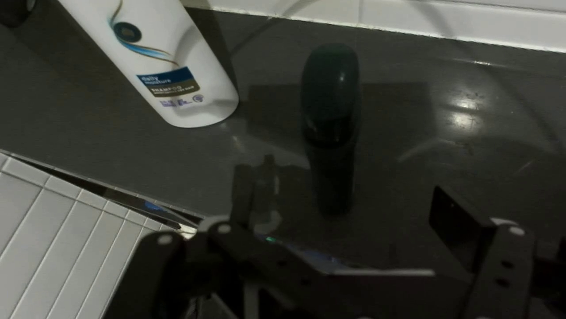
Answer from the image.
I'd like the distance from the camera to the spot at pixel x=505, y=40. Report lengths in millimeters. Tell me briefly.

281 millimeters from the camera.

I'd like the distance from the camera to the black bottle @ x=331, y=128. Report lengths in millimeters. Tell me briefly.

129 millimeters from the camera.

I'd like the distance from the camera to the spot at pixel x=392, y=245. Report lengths in millimeters. Tell me briefly.

233 millimeters from the camera.

